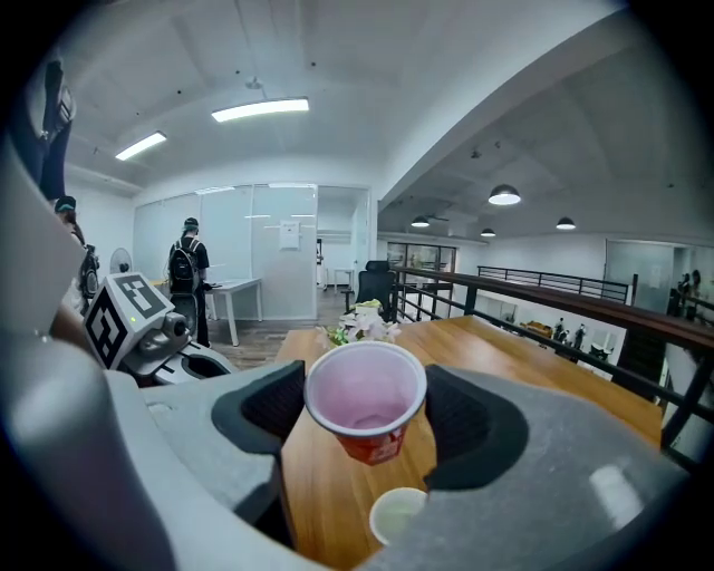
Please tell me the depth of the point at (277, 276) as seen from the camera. The point at (277, 276) sits about 278 centimeters away.
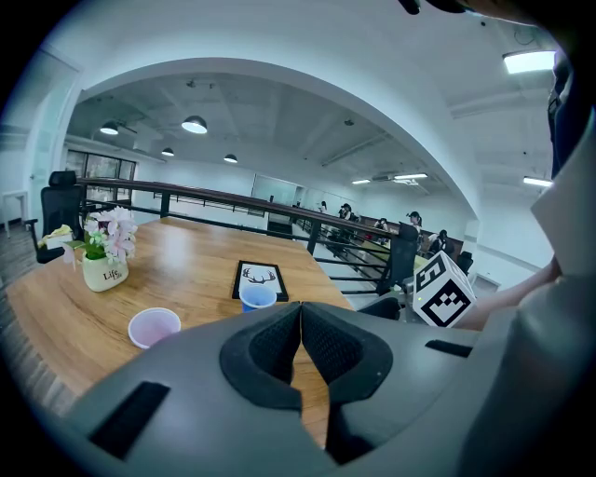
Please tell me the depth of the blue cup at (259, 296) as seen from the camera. The blue cup at (259, 296) sits about 29 centimeters away.
